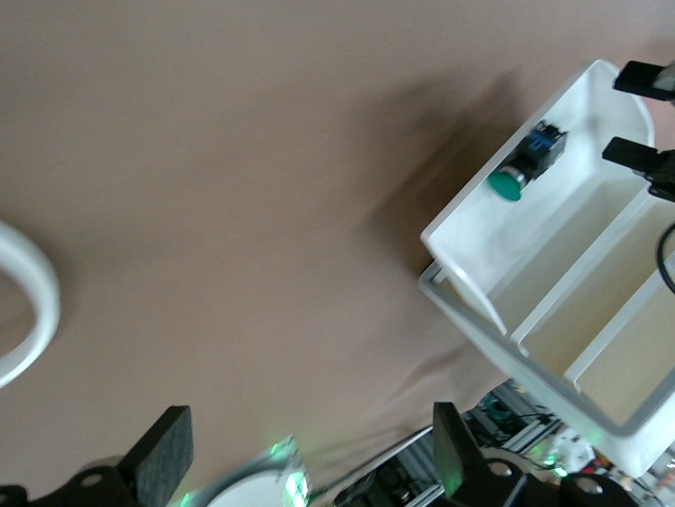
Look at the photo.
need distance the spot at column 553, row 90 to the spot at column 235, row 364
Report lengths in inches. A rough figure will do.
approx. 20 inches
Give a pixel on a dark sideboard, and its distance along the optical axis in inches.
can't see any dark sideboard
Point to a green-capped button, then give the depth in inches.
column 525, row 167, 15 inches
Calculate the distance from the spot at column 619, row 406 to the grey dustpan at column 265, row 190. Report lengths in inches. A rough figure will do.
not in this picture
